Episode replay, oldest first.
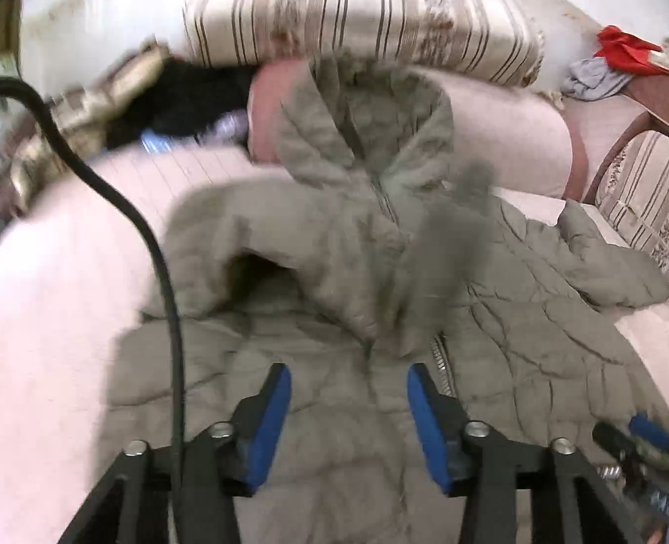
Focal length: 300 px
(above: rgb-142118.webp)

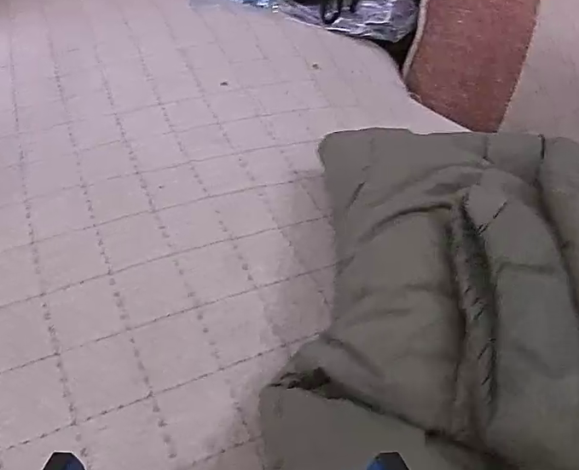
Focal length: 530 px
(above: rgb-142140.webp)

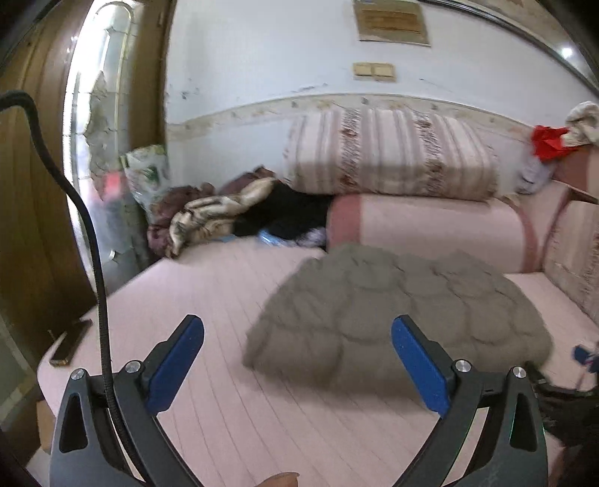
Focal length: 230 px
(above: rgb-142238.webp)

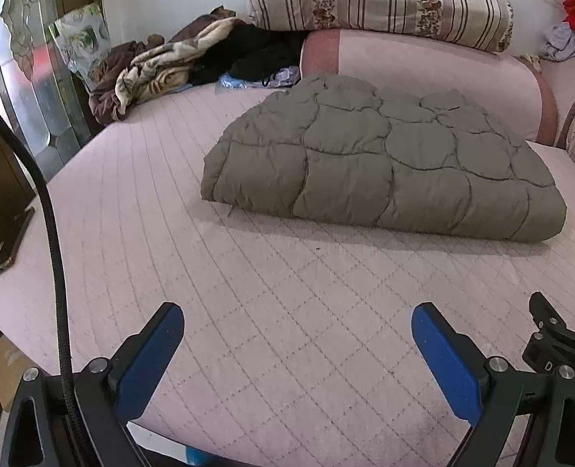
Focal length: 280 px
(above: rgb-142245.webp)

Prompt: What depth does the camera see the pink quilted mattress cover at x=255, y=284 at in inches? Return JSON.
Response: {"value_in": 11}

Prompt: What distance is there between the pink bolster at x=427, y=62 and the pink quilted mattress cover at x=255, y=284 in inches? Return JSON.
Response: {"value_in": 26}

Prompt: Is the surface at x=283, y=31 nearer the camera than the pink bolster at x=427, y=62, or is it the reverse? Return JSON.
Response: {"value": "pink bolster at x=427, y=62"}

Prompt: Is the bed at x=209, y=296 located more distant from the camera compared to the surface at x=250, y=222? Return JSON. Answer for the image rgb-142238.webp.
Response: {"value": false}

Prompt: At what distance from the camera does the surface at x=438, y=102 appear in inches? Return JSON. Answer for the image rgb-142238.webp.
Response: {"value_in": 26}

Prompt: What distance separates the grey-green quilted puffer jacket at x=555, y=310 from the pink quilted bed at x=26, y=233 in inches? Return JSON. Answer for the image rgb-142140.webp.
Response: {"value_in": 10}

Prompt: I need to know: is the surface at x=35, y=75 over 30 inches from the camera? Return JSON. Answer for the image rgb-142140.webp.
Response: {"value": false}

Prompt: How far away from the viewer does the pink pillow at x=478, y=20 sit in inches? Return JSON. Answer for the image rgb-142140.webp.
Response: {"value_in": 19}

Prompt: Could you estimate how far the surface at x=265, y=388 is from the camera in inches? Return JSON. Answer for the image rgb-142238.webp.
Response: {"value_in": 11}

